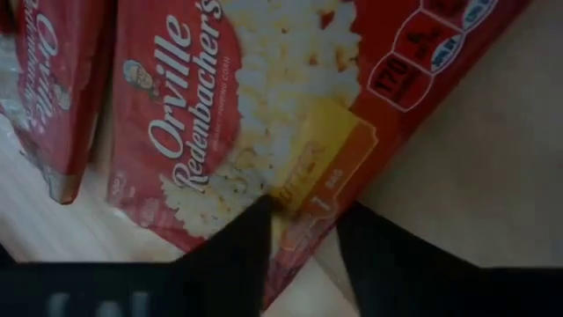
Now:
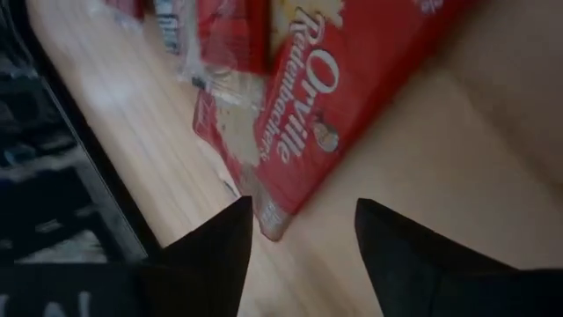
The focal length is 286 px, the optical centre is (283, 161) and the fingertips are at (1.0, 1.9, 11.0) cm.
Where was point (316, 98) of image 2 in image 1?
[50, 61]
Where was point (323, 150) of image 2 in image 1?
[62, 108]
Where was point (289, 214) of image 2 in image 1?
[62, 174]
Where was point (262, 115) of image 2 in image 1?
[21, 79]
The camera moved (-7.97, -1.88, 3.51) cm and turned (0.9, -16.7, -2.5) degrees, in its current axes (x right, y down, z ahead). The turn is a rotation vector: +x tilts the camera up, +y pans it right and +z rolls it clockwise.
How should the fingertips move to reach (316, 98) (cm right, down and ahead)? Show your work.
Match in image 1: (50, 61)
Lens distortion: small
With the camera's turn undone = (50, 61) rotated by (-0.9, 16.7, 2.5) degrees = (169, 75)
Disparity in x = 169 − 316 = -147 px
Pixels from centre = 169 − 283 = -114 px
Depth = (focal length × move right − pixels from centre × move ahead) / disparity = (286 × (-7.97) − (-114) × 3.51) / (-147) = (-2279.42 − (-400.14)) / (-147) = -1879.28 / (-147) = 12.8 cm
Right of the camera = (x − centre x) × depth / focal length = (316 − 283) × 12.8 / 286 = 1.5 cm
Down from the camera = (y − centre y) × depth / focal length = (98 − 161) × 12.8 / 286 = -2.8 cm
Offset = (right, down, depth) − fingertips = (1.5, -2.8, 12.8) − (1.0, 1.9, 11.0) = (0.5, -4.7, 1.8) cm
If I closed now, would that point be between the fingertips? no
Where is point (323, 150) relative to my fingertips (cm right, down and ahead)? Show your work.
Match in image 1: (62, 108)
Lens distortion: small
With the camera's turn undone = (62, 108) rotated by (-0.9, 16.7, 2.5) degrees = (176, 114)
Disparity in x = 176 − 323 = -147 px
Pixels from centre = 176 − 283 = -107 px
Depth = (focal length × move right − pixels from centre × move ahead) / disparity = (286 × (-7.97) − (-107) × 3.51) / (-147) = (-2279.42 − (-375.57)) / (-147) = -1903.85 / (-147) = 13.0 cm
Right of the camera = (x − centre x) × depth / focal length = (323 − 283) × 13.0 / 286 = 1.8 cm
Down from the camera = (y − centre y) × depth / focal length = (150 − 161) × 13.0 / 286 = -0.5 cm
Offset = (right, down, depth) − fingertips = (1.8, -0.5, 13.0) − (1.0, 1.9, 11.0) = (0.8, -2.4, 2.0) cm
If I closed now, would that point be between the fingertips? no
